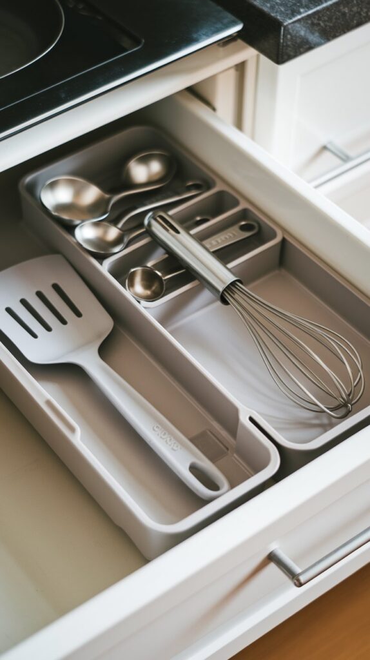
Between the gray drawer organizer near (184, 356) and the whisk near (275, 329), the distance is 10 cm.
Seen from the camera, the whisk near (275, 329) lies at a depth of 103 cm.
The photo places pixel (271, 455) at a depth of 91 cm.
The scene depth at the gray drawer organizer near (184, 356) is 96 cm.
Judging by eye, pixel (13, 339) is 100 cm from the camera.
The depth of pixel (76, 178) is 111 cm.
The range from the camera to pixel (13, 323) is 102 cm.
